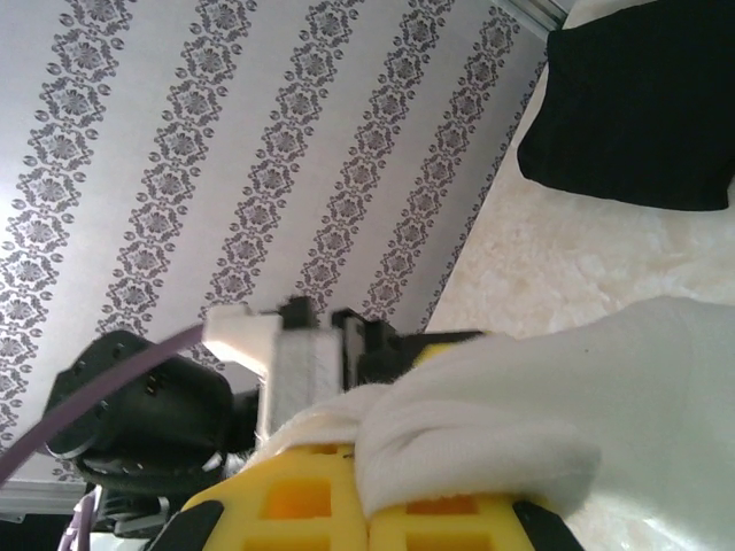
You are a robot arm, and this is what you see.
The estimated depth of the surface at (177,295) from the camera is 70.1 cm.
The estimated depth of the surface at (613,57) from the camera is 53.2 cm.
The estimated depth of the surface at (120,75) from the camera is 57.9 cm.
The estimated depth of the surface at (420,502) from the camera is 6.6 cm.
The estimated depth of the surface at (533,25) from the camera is 75.7 cm.
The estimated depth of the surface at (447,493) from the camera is 6.6 cm.
